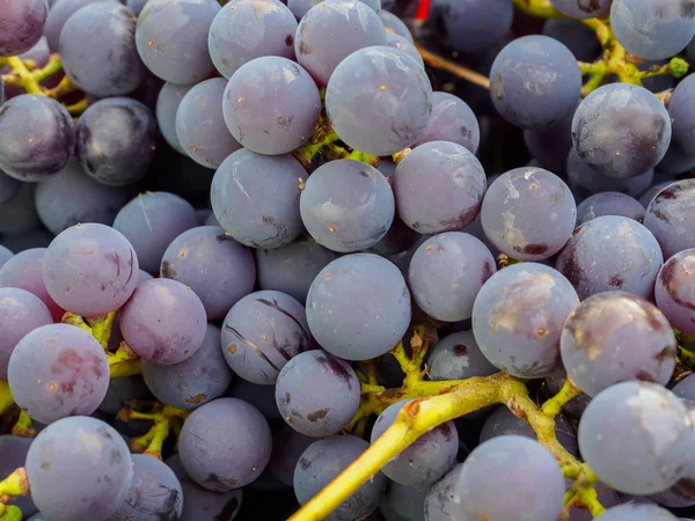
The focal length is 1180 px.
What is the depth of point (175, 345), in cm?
18.9
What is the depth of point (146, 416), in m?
0.21
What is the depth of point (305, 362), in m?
0.19
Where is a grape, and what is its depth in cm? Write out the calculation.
Location: (636, 437)
Edges: (605, 389), (668, 486)
Size in pixels = √((668 − 605)² + (486 − 389)²) = 116 px
True size ≈ 1.5 cm
Depth = focal length × true size ÷ size in pixels = 1180 × 1.5 ÷ 116 = 15.3 cm
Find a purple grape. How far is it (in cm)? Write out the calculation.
Location: (522, 318)
Edges: (512, 374), (534, 263)
Size in pixels = √((534 − 512)² + (374 − 263)²) = 113 px
True size ≈ 1.7 cm
Depth = focal length × true size ÷ size in pixels = 1180 × 1.7 ÷ 113 = 17.8 cm
